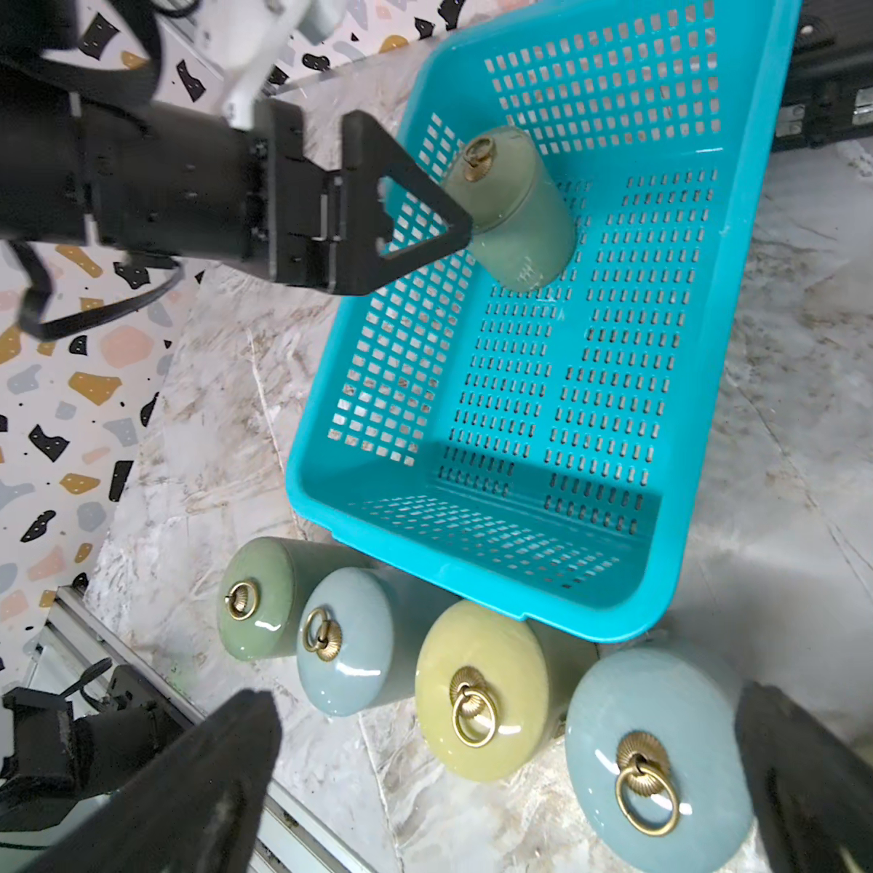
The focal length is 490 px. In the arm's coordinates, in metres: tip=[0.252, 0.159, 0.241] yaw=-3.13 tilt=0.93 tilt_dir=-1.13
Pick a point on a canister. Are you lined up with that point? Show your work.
Canister: at (498, 677)
Spot straight below the gripper: (670, 667)
Offset right in the picture ~ -0.081 m
Offset up in the picture ~ -0.007 m
Picture right, in the arm's axes = (cos(yaw), sin(yaw)) = (cos(-3.13), sin(-3.13)) = (-1.000, -0.012)
Picture up, in the arm's axes = (-sin(yaw), cos(yaw)) = (0.012, -1.000)
Move = offset right * picture right + offset up * picture up = -0.081 * (-1.000, -0.012) + (-0.007) * (0.012, -1.000) = (0.081, 0.008) m
Goal = tip + move = (0.252, 0.159) + (0.081, 0.008) = (0.333, 0.167) m
Distance to move = sqrt(0.081**2 + 0.008**2) = 0.081 m
Lined up (within 0.02 m)? 0.081 >= 0.02, so no
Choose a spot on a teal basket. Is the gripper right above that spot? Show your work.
Teal basket: at (498, 447)
Spot straight below the gripper: (670, 667)
Offset right in the picture ~ -0.132 m
Offset up in the picture ~ 0.137 m
Picture right, in the arm's axes = (cos(yaw), sin(yaw)) = (cos(-3.13), sin(-3.13)) = (-1.000, -0.012)
Picture up, in the arm's axes = (-sin(yaw), cos(yaw)) = (0.012, -1.000)
Move = offset right * picture right + offset up * picture up = -0.132 * (-1.000, -0.012) + 0.137 * (0.012, -1.000) = (0.134, -0.135) m
Goal = tip + move = (0.252, 0.159) + (0.134, -0.135) = (0.386, 0.024) m
Distance to move = sqrt(0.134**2 + (-0.135)**2) = 0.190 m
Lined up (within 0.02 m)? 0.190 >= 0.02, so no
